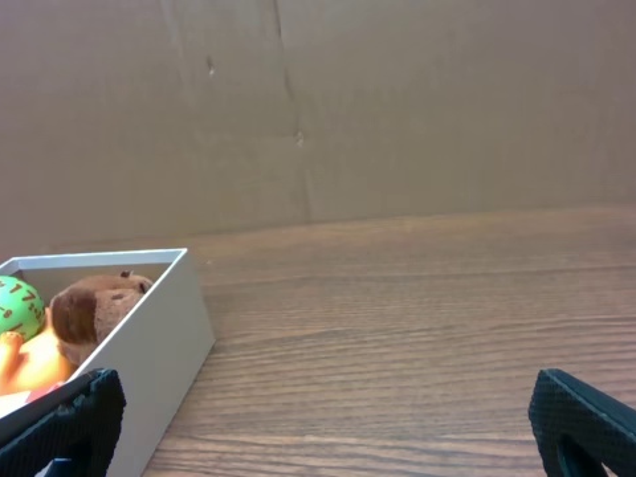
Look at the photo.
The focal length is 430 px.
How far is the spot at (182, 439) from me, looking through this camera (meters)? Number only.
0.322
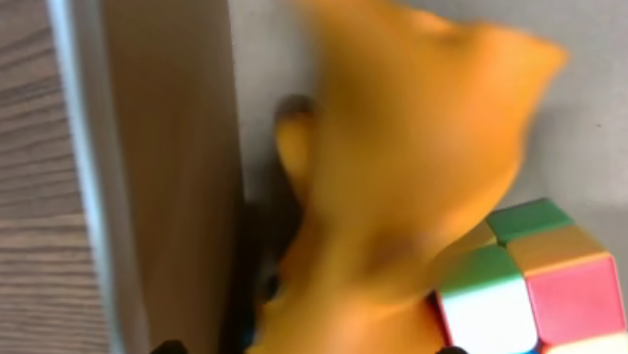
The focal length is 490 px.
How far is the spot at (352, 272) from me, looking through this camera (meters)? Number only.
0.132
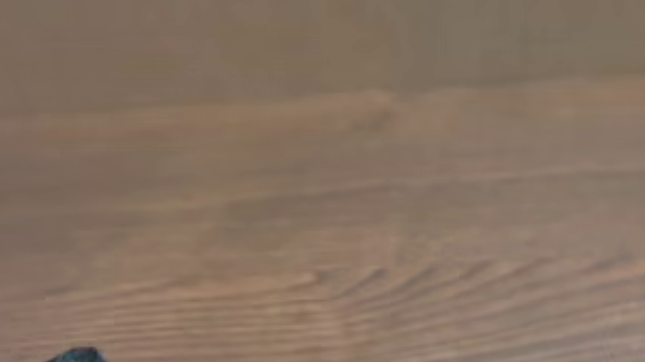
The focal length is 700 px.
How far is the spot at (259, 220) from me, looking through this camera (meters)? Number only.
0.486
